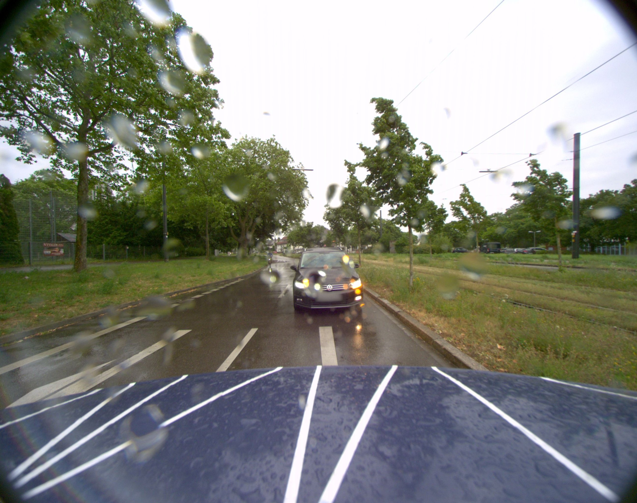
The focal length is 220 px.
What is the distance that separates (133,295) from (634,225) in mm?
48578

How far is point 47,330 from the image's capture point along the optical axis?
16.2 ft

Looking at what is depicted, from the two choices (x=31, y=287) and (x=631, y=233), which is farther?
(x=631, y=233)

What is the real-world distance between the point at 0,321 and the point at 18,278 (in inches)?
213

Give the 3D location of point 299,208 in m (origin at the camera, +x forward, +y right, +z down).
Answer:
(33.81, -3.09, -6.93)

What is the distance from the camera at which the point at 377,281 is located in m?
9.63

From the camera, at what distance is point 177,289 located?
9469mm

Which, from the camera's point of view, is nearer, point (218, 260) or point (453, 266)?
point (453, 266)

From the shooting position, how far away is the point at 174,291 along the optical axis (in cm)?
919

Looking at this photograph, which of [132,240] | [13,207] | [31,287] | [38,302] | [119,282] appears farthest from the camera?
[132,240]

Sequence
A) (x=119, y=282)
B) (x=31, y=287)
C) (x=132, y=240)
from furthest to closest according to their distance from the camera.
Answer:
(x=132, y=240), (x=119, y=282), (x=31, y=287)

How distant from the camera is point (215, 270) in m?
15.9

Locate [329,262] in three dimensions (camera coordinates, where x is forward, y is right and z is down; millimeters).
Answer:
(7555, 327, 274)

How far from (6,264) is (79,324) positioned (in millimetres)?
14674

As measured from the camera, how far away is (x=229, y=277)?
1350 cm

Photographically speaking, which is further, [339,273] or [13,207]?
[13,207]

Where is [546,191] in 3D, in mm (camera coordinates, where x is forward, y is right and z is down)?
(11636, 11797, -3220)

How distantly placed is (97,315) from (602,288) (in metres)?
16.7

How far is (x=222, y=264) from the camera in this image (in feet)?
69.9

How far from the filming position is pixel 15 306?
5.72m

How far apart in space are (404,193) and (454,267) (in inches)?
533

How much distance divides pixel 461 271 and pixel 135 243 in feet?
94.5

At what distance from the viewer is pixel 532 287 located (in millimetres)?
8374
